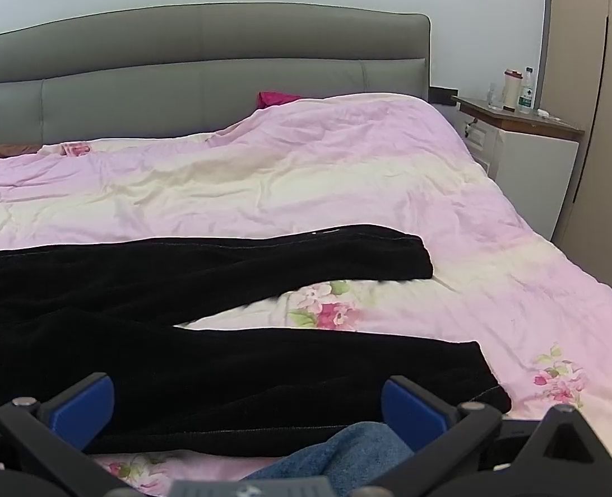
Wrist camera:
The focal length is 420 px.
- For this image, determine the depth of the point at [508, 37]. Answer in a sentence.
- From where the picture was taken, the point at [508, 37] is about 178.6cm away.
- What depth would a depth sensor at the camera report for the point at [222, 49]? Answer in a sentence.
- In this image, the depth of the point at [222, 49] is roughly 146.1cm.
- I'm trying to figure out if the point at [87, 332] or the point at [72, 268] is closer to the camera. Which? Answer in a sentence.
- When the point at [87, 332] and the point at [72, 268] are compared by distance to the camera, the closer is the point at [87, 332].
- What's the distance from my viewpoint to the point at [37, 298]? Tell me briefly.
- The point at [37, 298] is at a depth of 62.5cm.
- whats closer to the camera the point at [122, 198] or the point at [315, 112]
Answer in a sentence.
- From the camera's viewpoint, the closer of the point at [122, 198] and the point at [315, 112] is the point at [122, 198].
